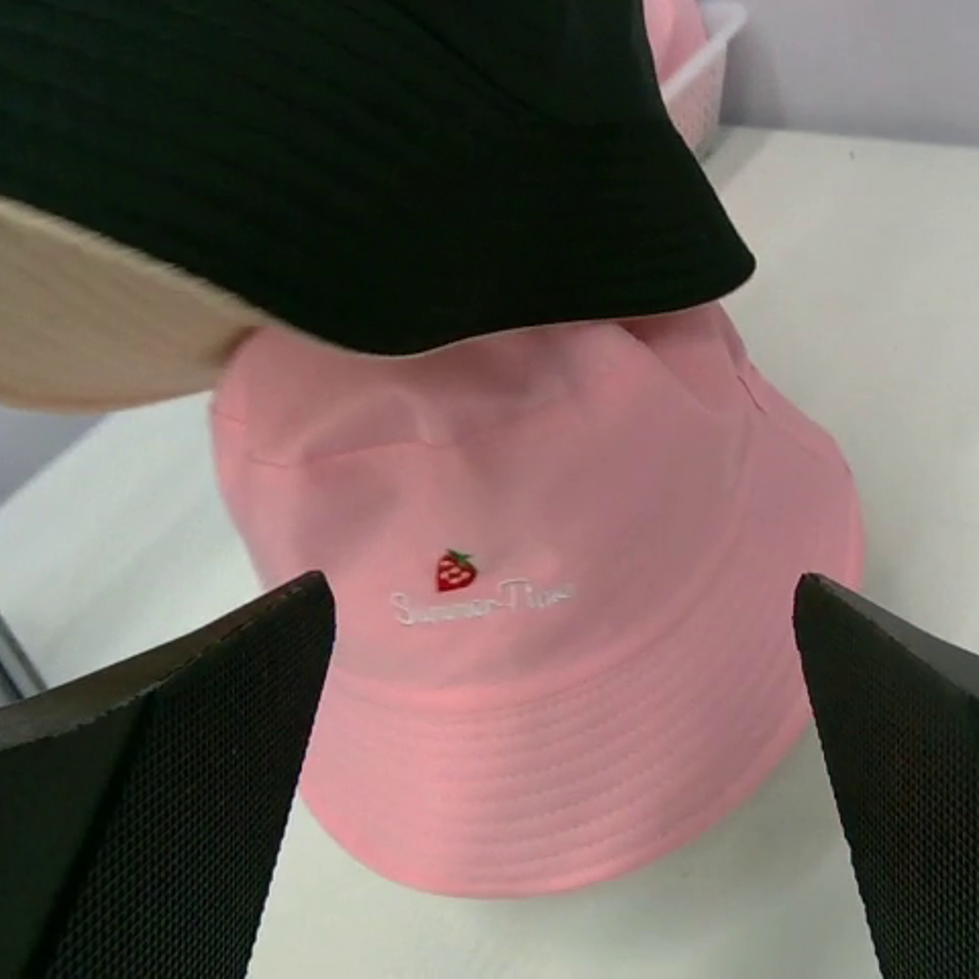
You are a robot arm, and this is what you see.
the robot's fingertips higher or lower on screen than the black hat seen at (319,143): lower
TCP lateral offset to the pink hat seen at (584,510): right 0.5 centimeters
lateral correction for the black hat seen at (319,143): left
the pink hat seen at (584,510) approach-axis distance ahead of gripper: 6.4 centimeters
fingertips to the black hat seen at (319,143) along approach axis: 5.9 centimeters
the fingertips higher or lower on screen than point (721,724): higher
